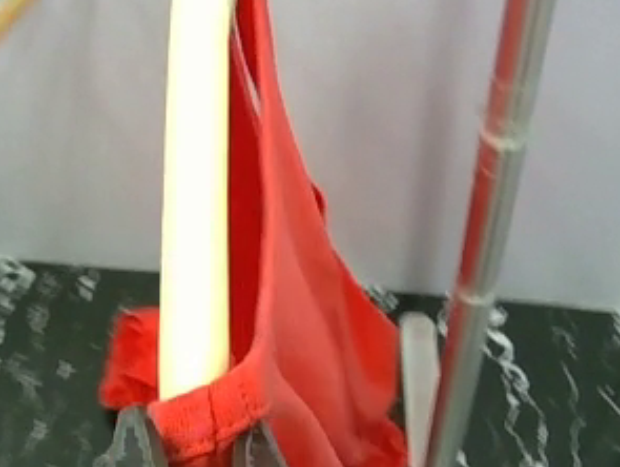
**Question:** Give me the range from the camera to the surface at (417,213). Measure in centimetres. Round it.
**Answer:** Maybe 75 cm.

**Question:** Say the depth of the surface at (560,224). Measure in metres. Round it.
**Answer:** It's roughly 0.75 m from the lens.

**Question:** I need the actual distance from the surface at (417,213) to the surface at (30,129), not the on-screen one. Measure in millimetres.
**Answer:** My estimate is 346 mm.

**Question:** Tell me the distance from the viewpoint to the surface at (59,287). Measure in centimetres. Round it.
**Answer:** It's about 79 cm away.

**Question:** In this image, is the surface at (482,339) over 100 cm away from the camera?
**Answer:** no

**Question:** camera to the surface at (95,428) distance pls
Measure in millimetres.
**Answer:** 673 mm or so.

